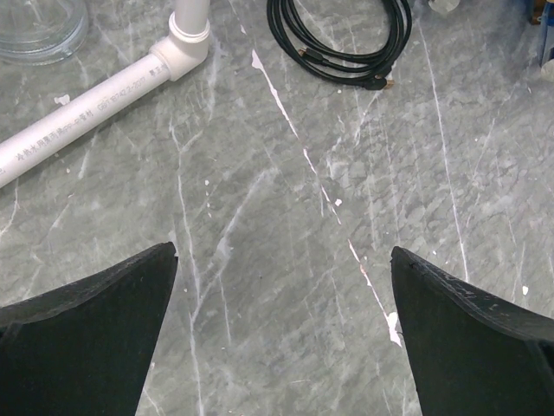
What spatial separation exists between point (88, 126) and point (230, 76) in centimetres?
13.8

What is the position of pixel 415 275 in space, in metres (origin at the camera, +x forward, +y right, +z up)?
(0.116, 0.044, -0.021)

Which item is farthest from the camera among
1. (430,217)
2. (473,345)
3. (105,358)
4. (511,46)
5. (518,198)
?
(511,46)

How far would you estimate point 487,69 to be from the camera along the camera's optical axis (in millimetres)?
462

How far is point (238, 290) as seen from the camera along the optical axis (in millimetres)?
328

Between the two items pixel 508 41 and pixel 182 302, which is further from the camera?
pixel 508 41

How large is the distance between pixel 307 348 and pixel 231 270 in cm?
9.8

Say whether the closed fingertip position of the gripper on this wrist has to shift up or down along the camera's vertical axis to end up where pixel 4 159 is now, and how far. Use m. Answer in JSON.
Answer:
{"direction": "up", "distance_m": 0.054}

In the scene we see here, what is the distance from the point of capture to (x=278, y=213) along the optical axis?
1.155 ft

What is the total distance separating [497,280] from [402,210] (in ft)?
0.453

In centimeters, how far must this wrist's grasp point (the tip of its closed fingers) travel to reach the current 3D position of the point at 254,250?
19.2

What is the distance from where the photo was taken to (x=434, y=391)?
0.327 feet

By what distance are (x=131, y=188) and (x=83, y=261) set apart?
6.9cm

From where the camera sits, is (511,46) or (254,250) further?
(511,46)

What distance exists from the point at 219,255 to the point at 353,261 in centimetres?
12.9

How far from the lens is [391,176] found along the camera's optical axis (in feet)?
1.285

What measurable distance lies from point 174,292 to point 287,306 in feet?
0.325

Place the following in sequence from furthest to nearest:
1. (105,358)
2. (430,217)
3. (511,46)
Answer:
(511,46)
(430,217)
(105,358)

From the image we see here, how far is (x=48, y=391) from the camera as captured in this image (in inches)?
3.02

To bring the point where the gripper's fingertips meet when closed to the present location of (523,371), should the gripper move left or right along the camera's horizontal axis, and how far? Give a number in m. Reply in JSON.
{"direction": "right", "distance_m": 0.039}

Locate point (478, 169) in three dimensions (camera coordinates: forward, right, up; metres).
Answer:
(0.424, 0.236, 0.045)

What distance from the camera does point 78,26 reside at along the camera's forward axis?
335 mm

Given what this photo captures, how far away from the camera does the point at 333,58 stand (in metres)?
0.403

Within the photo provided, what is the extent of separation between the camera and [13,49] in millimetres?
320

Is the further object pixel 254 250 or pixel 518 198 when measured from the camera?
pixel 518 198

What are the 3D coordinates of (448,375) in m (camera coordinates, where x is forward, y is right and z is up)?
(0.090, 0.043, -0.042)

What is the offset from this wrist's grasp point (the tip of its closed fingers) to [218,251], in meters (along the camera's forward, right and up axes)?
(0.182, -0.053, -0.020)
